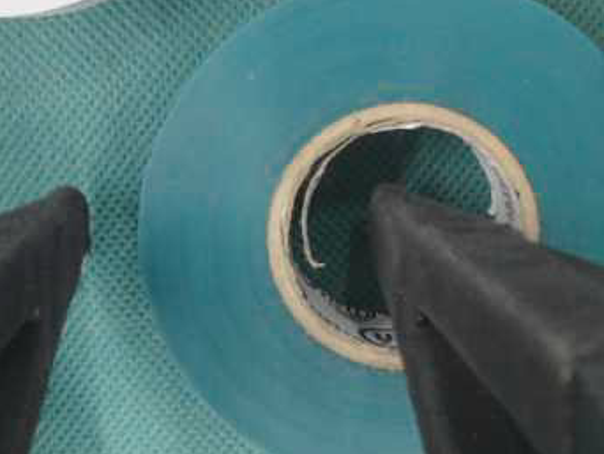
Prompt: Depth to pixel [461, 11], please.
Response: It's roughly 153 millimeters from the lens.

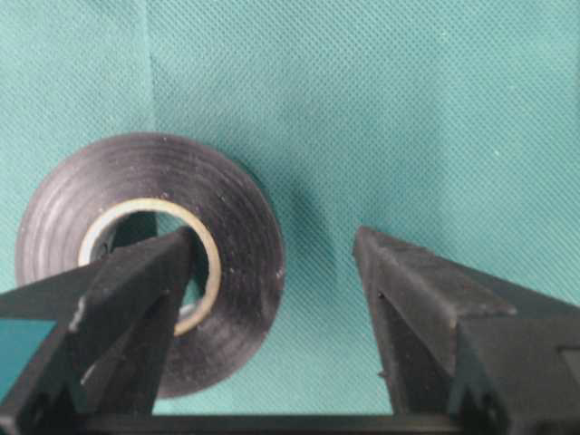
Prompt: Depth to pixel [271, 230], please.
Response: It's roughly 154 millimeters from the lens.

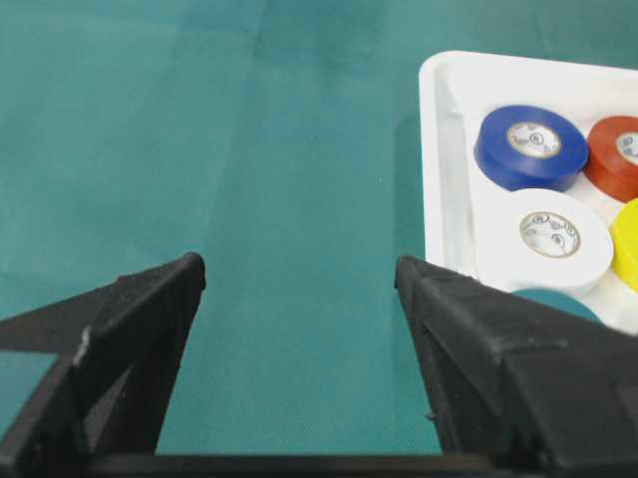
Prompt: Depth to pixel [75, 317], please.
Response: It's roughly 103 millimeters from the lens.

